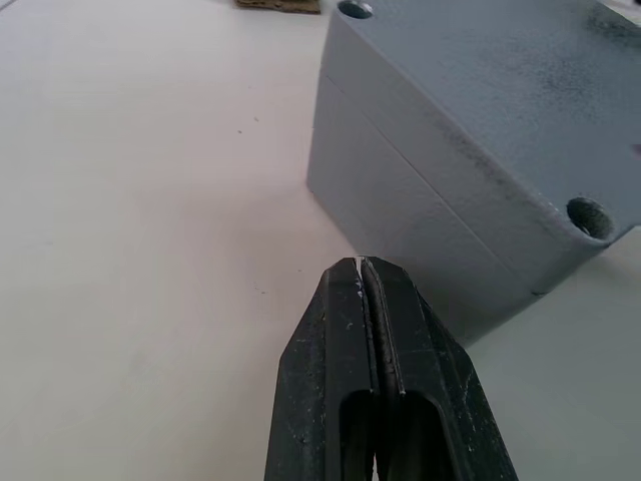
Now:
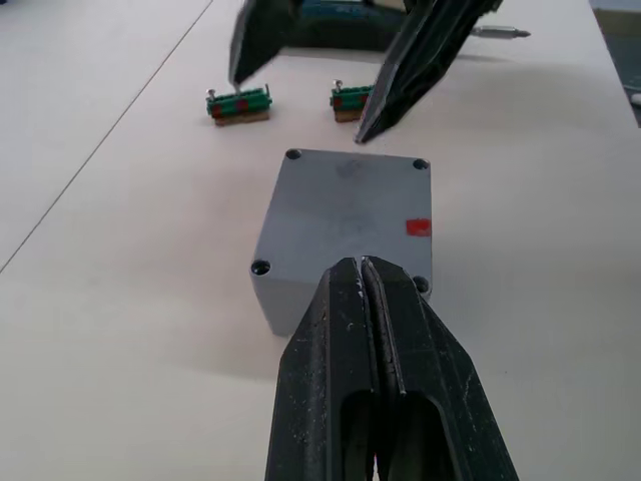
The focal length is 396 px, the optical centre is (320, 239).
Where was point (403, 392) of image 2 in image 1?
on the gripper
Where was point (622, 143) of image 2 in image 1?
out of view
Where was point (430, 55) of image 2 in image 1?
moved
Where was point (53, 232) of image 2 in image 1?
out of view
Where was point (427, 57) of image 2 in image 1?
moved
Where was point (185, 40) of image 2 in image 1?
out of view
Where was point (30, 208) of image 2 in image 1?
out of view
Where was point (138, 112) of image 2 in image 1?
out of view
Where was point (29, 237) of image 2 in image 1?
out of view
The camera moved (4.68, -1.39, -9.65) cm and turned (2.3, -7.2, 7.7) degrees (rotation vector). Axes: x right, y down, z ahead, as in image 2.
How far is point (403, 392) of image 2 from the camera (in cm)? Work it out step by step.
Match in image 1: it moves with the camera, so can't triangulate
Estimated depth ≈ 5.6 cm
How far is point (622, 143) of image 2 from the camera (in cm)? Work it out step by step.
Match in image 1: out of view, so can't triangulate
Estimated depth ≈ 29.0 cm
